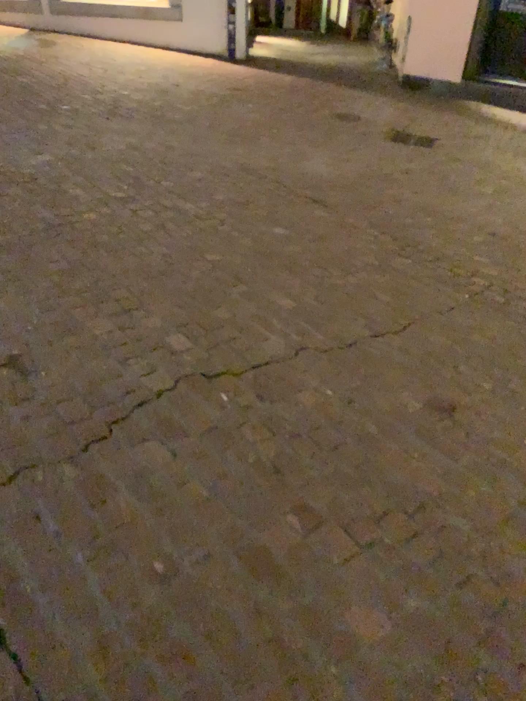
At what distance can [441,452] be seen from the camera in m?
1.99

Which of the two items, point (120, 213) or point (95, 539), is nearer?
point (95, 539)

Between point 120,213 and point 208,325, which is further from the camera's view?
point 120,213

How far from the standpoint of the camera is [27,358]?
6.73 feet

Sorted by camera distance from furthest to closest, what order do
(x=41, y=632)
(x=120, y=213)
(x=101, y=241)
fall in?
(x=120, y=213) → (x=101, y=241) → (x=41, y=632)

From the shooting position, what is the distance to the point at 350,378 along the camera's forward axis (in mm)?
2279

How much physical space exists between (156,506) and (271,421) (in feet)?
1.77

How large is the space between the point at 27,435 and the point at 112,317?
2.48 feet

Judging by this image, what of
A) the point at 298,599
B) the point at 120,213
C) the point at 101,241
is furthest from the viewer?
the point at 120,213

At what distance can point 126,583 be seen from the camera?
137 centimetres

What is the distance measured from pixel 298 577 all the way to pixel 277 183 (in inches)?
134

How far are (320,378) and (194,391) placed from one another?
20.2 inches

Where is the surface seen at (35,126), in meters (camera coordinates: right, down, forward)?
(-1.81, -1.74, 4.60)

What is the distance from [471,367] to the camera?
8.18 feet

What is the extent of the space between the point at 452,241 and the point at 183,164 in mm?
2059

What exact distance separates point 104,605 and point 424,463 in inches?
43.7

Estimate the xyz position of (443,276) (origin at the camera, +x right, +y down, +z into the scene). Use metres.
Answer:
(1.05, -0.38, 3.32)

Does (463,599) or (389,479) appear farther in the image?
(389,479)

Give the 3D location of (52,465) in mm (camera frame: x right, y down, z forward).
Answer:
(-600, 350, 1643)

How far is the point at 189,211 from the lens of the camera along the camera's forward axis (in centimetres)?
356

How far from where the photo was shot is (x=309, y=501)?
1.69m

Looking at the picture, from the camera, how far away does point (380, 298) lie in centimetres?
294

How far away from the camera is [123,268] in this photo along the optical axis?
2.77 metres
